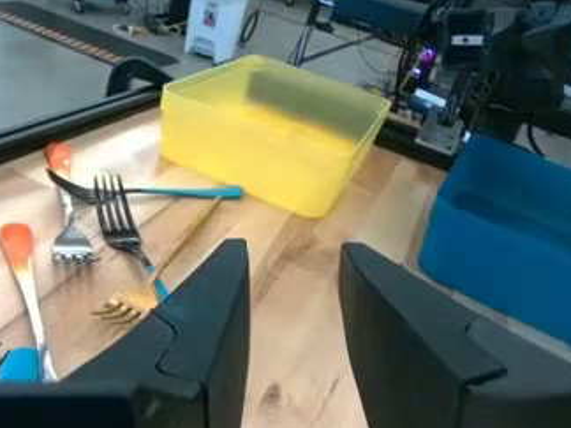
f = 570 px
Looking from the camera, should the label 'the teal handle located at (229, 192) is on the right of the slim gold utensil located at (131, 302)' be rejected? No
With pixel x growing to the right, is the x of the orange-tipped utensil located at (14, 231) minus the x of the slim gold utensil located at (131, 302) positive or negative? Negative
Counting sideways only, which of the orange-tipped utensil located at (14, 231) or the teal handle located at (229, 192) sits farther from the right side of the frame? The orange-tipped utensil
